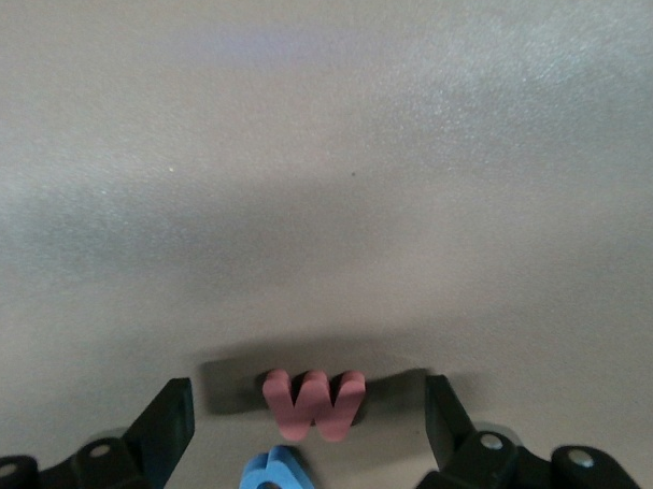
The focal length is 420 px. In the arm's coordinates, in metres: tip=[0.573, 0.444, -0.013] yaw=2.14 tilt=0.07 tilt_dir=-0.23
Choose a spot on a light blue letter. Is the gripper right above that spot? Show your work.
Light blue letter: pixel (279, 470)
Where the gripper would land: (309, 384)
Gap right in the picture ≈ -0.010 m
Gap up in the picture ≈ -0.025 m
Picture right, in the arm's axes = (cos(yaw), sin(yaw)) = (cos(2.14), sin(2.14)) = (-0.539, 0.842)
Picture up, in the arm's axes = (-sin(yaw), cos(yaw)) = (-0.842, -0.539)
Move = gap right × picture right + gap up × picture up = -0.010 × (-0.539, 0.842) + (-0.025) × (-0.842, -0.539) = (0.026, 0.005) m
Goal = tip + move = (0.573, 0.444) + (0.026, 0.005) = (0.599, 0.449) m
Distance to move = √(0.026² + 0.005²) = 0.026 m
Lined up (within 0.02 m)? 0.026 ≥ 0.02, so no
